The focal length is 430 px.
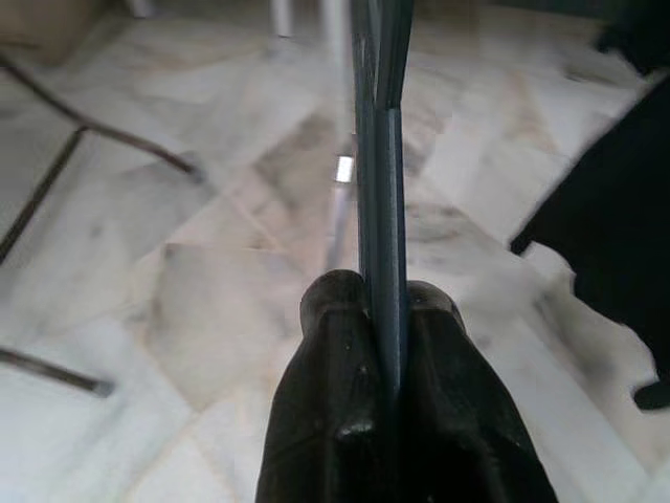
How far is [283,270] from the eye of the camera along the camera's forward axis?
2.795ft

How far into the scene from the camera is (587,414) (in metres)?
0.75

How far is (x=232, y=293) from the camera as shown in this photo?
32.60 inches

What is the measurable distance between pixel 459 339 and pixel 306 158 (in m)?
0.95

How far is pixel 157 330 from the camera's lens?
2.598ft

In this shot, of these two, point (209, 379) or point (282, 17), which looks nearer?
point (209, 379)

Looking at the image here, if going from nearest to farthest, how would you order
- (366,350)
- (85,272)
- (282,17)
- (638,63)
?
(366,350) → (638,63) → (85,272) → (282,17)

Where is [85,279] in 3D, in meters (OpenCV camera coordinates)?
(-0.493, 0.057, 0.834)

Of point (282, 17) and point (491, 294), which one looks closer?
point (491, 294)

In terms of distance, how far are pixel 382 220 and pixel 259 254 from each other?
80.6 centimetres

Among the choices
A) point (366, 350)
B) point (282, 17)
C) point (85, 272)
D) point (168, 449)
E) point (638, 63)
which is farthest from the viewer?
point (282, 17)

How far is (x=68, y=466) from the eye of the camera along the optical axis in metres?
0.67

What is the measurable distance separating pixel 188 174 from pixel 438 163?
0.56 metres

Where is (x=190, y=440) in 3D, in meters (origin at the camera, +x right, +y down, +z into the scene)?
(-0.238, 0.309, 0.691)

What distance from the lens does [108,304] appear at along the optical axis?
814 mm

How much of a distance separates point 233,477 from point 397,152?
0.72 m

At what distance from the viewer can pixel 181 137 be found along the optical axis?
1001 mm

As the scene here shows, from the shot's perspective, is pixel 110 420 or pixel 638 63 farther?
pixel 110 420

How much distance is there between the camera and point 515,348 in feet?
2.63

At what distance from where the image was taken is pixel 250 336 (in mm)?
789

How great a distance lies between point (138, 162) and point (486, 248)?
2.581ft

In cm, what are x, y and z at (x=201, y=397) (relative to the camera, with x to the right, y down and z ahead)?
(-23.2, 25.2, 73.1)

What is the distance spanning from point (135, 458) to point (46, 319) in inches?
12.91
